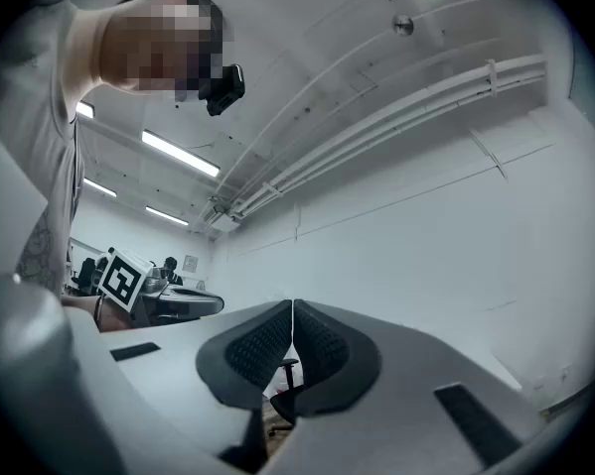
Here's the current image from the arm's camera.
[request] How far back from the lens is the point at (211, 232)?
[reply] Around 4.62 m.
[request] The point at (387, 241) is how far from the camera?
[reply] Around 1.26 m.
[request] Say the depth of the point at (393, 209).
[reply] Around 1.29 m.
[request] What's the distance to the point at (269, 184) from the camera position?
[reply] Around 1.94 m.
